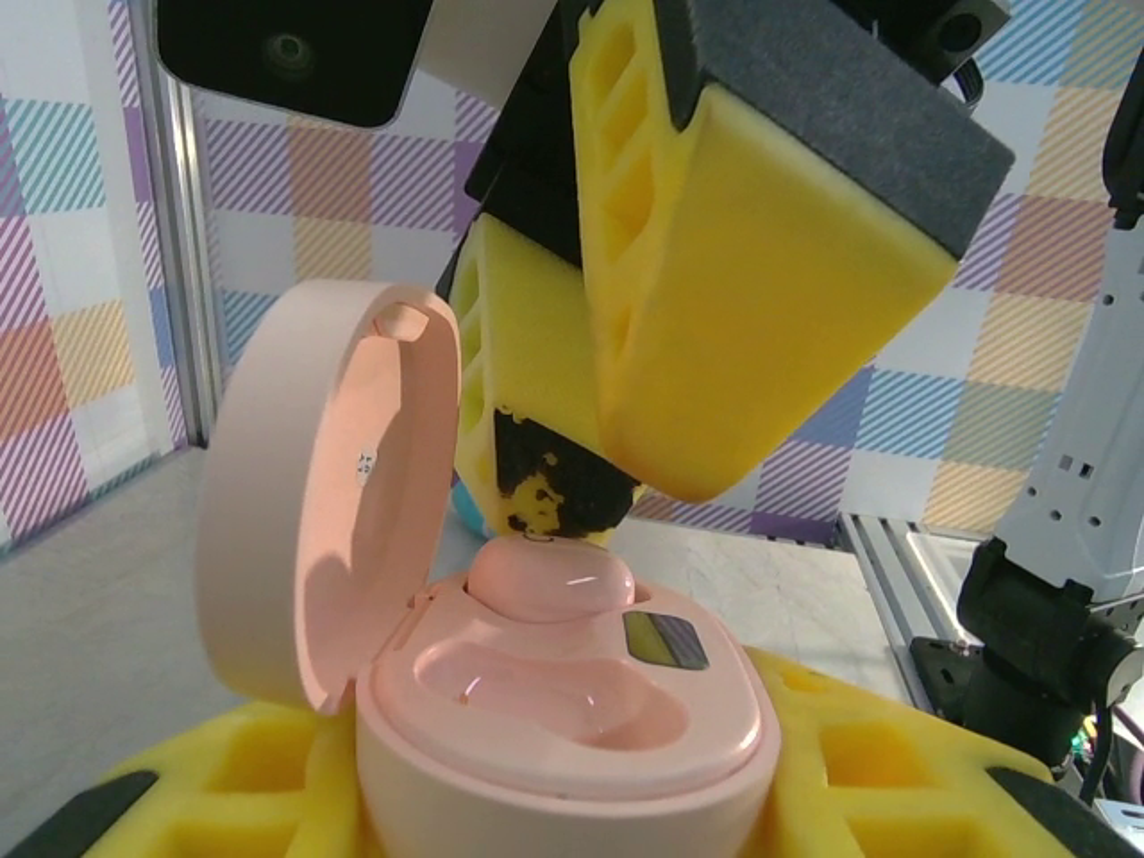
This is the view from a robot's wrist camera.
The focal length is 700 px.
Question: right or left: to end up in the horizontal centre of the frame, which way does the lid move?
Answer: Right.

Question: To reach the lid, which way would the pink charging case at pixel (x=555, y=705) need to slide across the image, right or left?
Answer: Left.

Question: To get the lid over to the pink earbud, would it have to go right or left in the image?
Answer: Right.

Question: Looking at the picture, is the pink charging case at pixel (x=555, y=705) down or up from the lid? Just say which.
Answer: Down.

